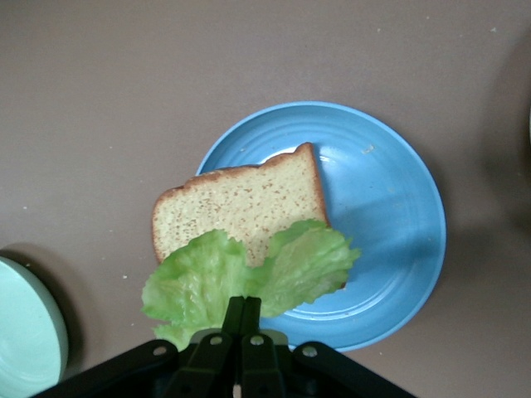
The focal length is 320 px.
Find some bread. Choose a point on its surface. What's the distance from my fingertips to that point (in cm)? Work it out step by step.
Where the fingertips would meet: pixel (246, 317), depth ≈ 16.4 cm
Bread: pixel (241, 208), depth ≈ 24.7 cm
Ahead = object depth − fingertip depth = 24.7 − 16.4 = 8.3 cm
Right of the fingertips ≈ -1.0 cm
Down from the fingertips ≈ -5.3 cm
Straight-line distance = √(ahead² + right² + down²) = √(8.3² + (-1.0)² + (-5.3)²) = 9.9 cm
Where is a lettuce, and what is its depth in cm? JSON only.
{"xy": [249, 274], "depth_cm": 16.0}
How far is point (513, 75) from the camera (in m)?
0.21
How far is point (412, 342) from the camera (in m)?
0.26
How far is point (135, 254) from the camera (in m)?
0.34
